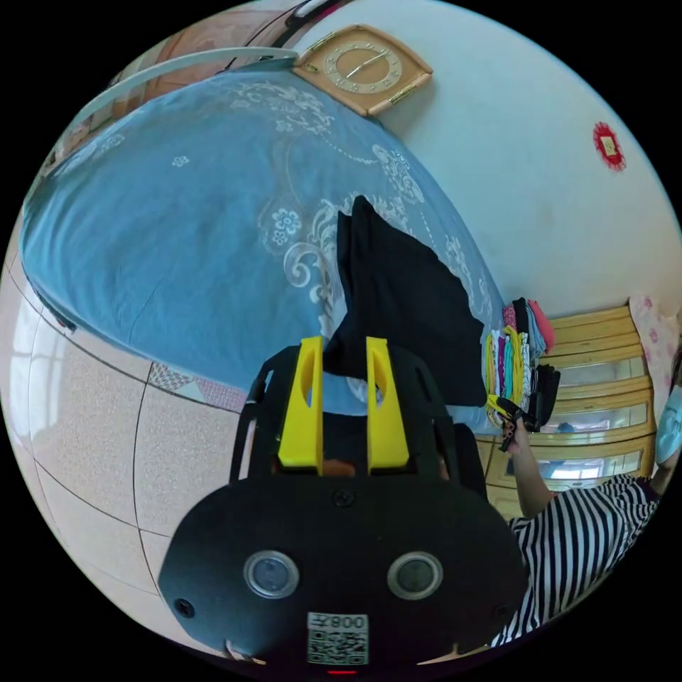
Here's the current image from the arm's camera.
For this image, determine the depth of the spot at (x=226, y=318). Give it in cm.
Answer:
about 23.9 cm
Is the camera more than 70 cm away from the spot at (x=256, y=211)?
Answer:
nope
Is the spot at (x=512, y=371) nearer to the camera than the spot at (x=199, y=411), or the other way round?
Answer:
the spot at (x=199, y=411)
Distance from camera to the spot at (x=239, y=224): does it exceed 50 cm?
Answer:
nope
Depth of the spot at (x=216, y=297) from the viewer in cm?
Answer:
about 23.2 cm
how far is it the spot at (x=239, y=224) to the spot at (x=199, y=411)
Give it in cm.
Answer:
about 89.0 cm
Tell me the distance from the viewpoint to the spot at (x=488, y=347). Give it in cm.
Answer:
about 105.6 cm
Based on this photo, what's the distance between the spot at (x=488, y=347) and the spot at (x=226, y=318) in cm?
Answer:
about 133.5 cm
